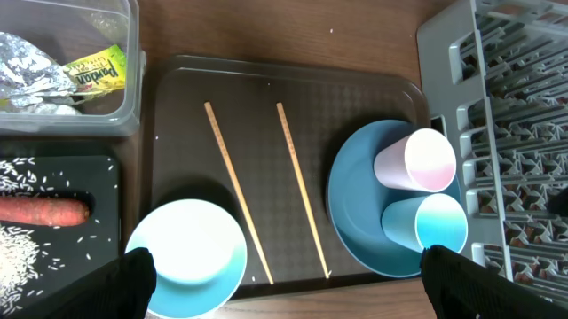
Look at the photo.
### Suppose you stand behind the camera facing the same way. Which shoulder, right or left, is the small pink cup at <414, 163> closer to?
Right

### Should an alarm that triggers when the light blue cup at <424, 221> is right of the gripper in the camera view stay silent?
No

